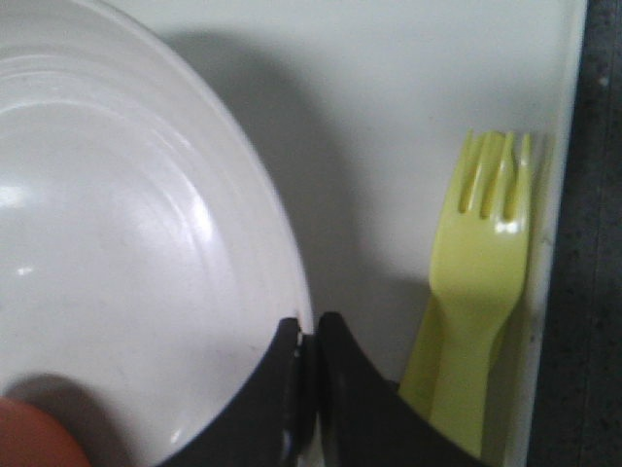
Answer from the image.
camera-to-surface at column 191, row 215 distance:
6.1 in
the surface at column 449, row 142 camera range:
6.1 in
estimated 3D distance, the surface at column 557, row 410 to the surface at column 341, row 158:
3.9 in
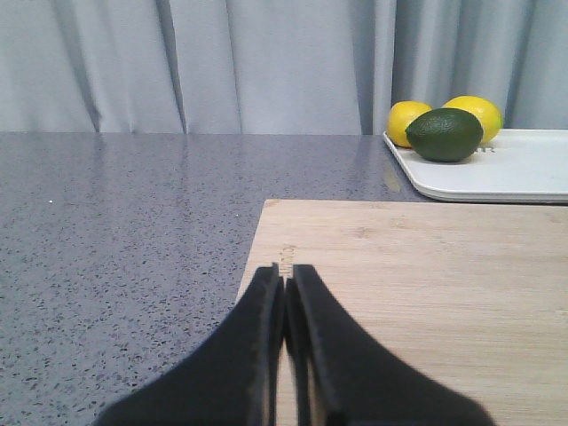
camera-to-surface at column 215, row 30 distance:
24.6 in
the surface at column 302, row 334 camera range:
3.7 in
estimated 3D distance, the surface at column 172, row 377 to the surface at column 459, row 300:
8.6 in
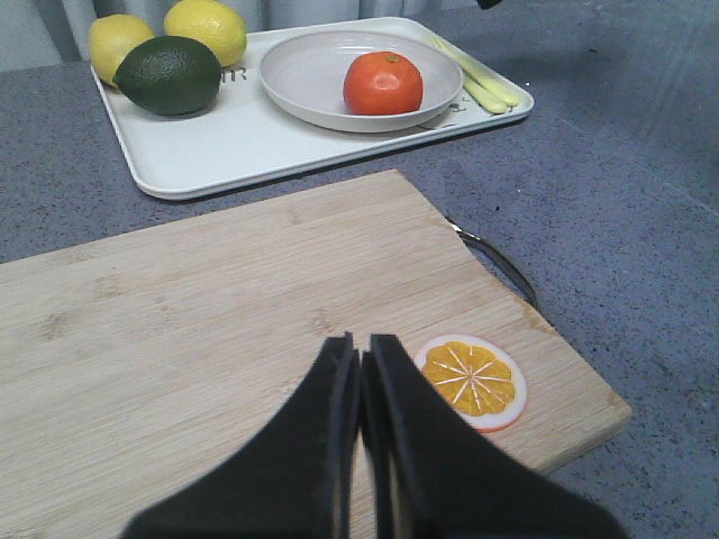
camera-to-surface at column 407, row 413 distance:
3.4 in
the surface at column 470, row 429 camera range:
3.2 in
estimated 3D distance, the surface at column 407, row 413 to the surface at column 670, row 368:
11.6 in
